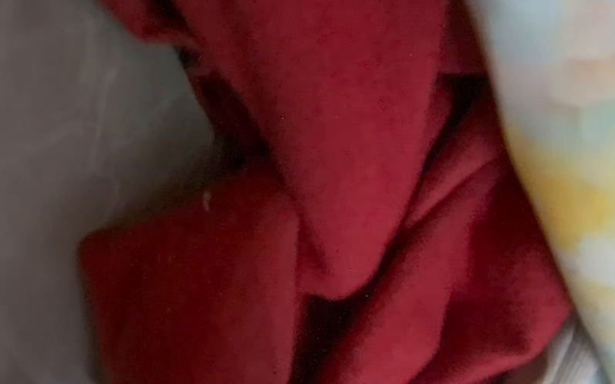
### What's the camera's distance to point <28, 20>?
~66 millimeters

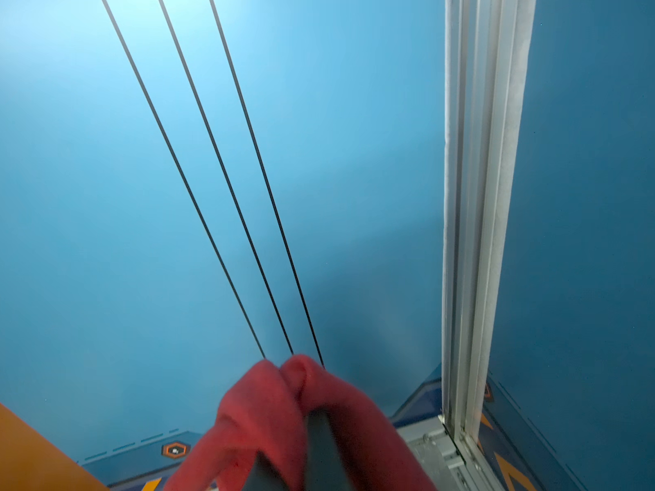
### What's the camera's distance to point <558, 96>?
~210 millimeters

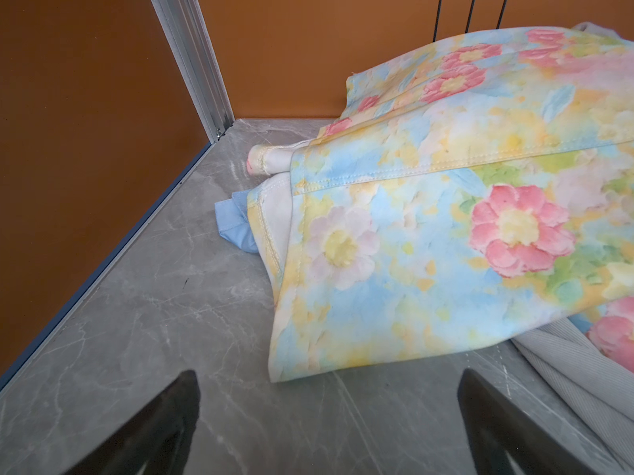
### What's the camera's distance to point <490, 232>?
~135 millimeters

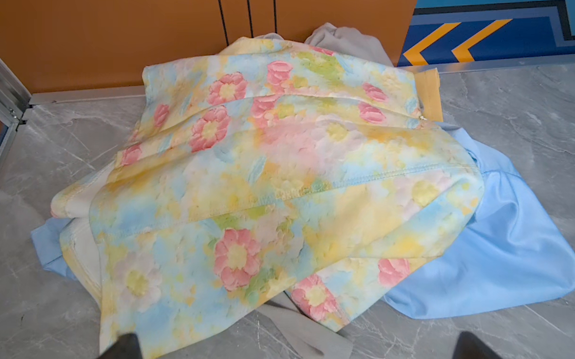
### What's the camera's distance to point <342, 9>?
~443 millimeters

